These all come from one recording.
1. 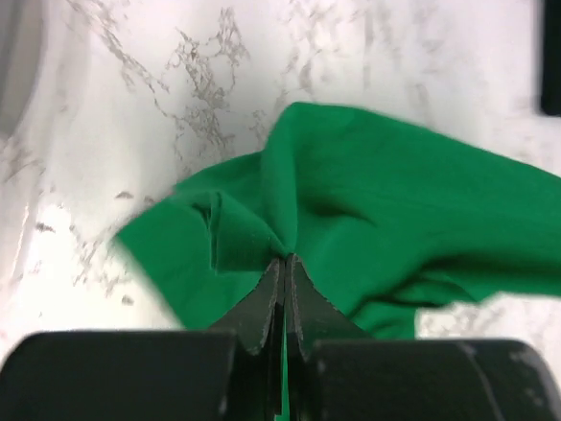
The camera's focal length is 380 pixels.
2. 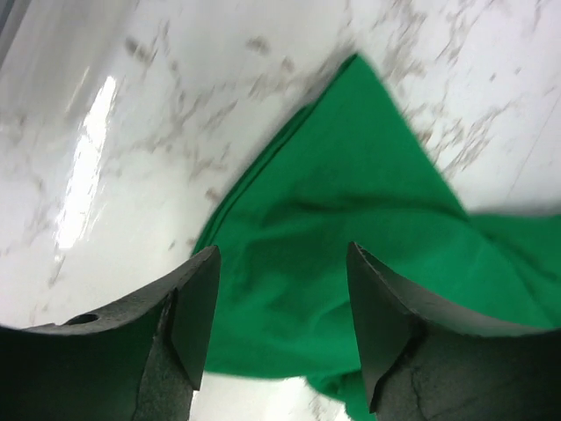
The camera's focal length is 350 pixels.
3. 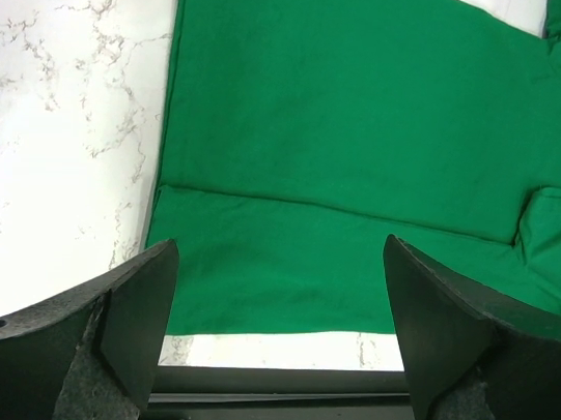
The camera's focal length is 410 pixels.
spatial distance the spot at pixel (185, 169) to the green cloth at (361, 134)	156 mm
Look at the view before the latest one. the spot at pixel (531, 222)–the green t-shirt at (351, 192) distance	168 mm
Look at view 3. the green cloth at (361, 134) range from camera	354 mm
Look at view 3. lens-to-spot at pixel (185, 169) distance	300 mm
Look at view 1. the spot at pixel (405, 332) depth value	396 mm
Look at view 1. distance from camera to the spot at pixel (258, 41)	358 mm
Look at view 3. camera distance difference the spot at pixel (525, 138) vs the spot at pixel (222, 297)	108 mm
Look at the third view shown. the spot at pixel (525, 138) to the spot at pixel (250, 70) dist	318 mm
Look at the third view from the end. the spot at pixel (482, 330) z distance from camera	491 mm
